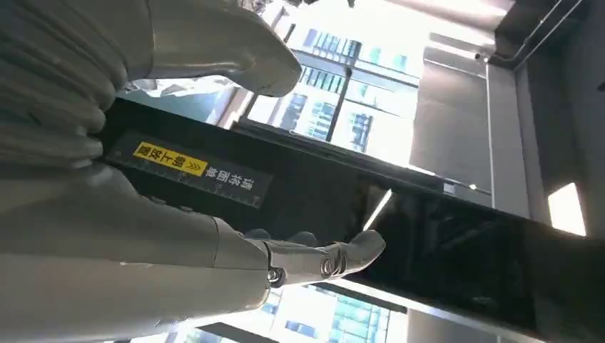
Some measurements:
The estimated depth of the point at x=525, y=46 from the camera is 318 cm.
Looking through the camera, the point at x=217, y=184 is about 39 cm away.
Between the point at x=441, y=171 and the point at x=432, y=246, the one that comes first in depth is the point at x=432, y=246.
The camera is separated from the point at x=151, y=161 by 40 cm.
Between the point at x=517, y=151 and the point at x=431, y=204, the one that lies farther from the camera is the point at x=517, y=151.
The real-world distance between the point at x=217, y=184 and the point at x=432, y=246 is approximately 28 cm.
